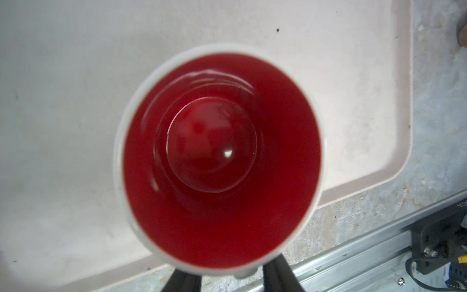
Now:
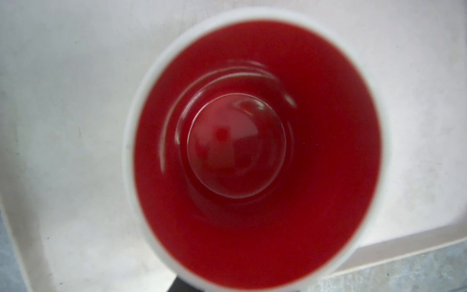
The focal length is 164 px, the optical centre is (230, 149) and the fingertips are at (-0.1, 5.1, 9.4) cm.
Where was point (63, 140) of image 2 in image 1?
out of view
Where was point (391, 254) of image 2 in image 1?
[336, 197]
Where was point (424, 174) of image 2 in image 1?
[361, 128]
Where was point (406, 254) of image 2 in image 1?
[346, 195]
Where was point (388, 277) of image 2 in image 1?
[335, 219]
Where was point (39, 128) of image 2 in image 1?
out of view
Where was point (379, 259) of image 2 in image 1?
[326, 202]
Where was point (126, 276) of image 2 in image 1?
[90, 245]
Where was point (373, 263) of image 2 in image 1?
[321, 206]
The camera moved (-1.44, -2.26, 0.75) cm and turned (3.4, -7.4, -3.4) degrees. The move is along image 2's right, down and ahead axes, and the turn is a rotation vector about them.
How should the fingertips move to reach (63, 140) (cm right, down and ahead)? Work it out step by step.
Match in image 1: out of view, so can't triangulate
Depth by eye ≈ 12.0 cm
Right of the camera = (x - centre x) * depth / focal length = (63 - 230) * 12.0 / 164 = -12.2 cm
Down from the camera = (y - centre y) * depth / focal length = (140 - 149) * 12.0 / 164 = -0.7 cm
Offset = (right, down, depth) - fingertips = (-12.2, -0.7, 12.0) - (-0.1, 5.1, 9.4) = (-12.1, -5.8, 2.6) cm
Between the fingers? no
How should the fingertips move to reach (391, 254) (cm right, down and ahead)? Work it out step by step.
Match in image 1: (336, 197)
Lens distortion: small, but non-square pixels can throw off triangulation
Depth by eye ≈ 14.3 cm
Right of the camera ≈ 14.2 cm
Down from the camera ≈ 8.5 cm
Offset = (right, down, depth) - fingertips = (14.2, 8.5, 14.3) - (-0.1, 5.1, 9.4) = (14.3, 3.4, 4.9) cm
Between the fingers? no
